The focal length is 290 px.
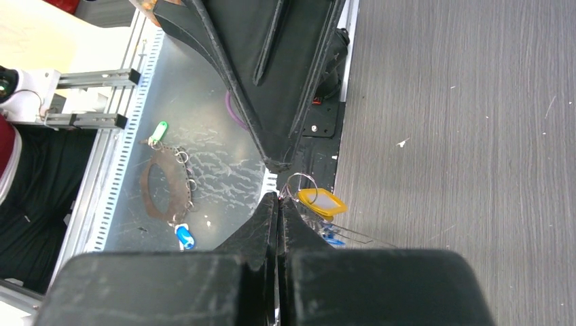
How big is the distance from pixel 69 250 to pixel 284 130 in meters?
0.741

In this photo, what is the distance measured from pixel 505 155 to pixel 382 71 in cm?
23.0

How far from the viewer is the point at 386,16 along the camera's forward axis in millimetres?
535

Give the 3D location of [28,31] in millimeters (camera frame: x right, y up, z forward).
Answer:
(-1133, 599, 1290)

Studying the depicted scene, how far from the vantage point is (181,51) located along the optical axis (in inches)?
26.86

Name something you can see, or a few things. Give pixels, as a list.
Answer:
- yellow-headed key (322, 201)
- small wire ring (302, 184)

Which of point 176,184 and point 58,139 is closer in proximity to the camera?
point 176,184

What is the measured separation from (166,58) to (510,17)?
680 mm

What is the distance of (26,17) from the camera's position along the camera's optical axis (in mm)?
1279

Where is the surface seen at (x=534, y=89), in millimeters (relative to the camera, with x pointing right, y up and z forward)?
(368, 113, 428)

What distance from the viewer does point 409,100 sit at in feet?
1.589

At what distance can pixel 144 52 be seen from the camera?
0.722 meters

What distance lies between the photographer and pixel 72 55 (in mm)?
1383

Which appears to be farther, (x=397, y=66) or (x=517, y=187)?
(x=397, y=66)

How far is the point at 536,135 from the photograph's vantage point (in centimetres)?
41.4

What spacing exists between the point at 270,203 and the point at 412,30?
0.515 meters

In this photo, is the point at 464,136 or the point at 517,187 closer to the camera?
the point at 517,187

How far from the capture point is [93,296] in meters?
0.032
